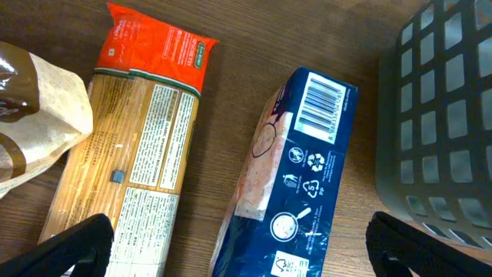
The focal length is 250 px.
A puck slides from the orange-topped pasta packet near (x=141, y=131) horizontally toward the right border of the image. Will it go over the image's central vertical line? yes
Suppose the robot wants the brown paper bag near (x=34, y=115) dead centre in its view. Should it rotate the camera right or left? left
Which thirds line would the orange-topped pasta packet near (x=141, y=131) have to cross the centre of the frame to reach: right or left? right
